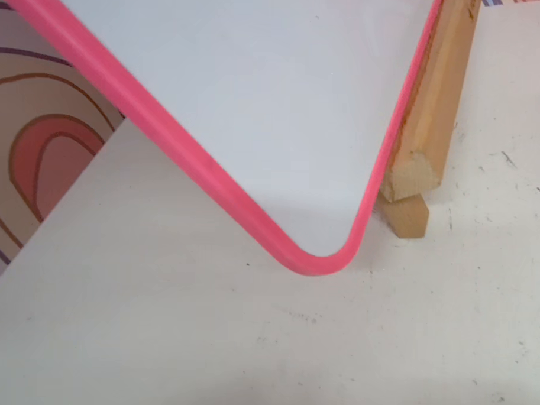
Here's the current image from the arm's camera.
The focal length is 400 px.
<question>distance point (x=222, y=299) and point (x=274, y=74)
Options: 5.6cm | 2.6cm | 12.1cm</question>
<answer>12.1cm</answer>
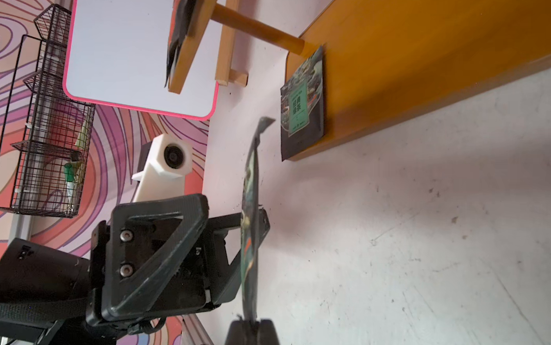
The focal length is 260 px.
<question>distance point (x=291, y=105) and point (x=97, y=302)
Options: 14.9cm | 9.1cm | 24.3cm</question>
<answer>24.3cm</answer>
